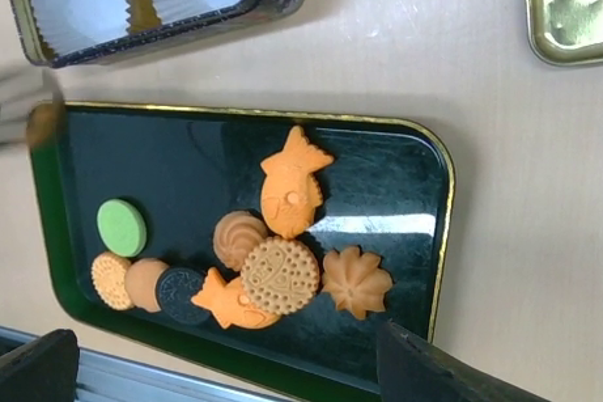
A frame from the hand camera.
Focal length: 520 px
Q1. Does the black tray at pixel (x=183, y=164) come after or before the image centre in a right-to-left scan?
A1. after

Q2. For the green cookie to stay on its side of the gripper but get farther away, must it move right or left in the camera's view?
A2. left

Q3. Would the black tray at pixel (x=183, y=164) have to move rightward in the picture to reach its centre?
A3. yes

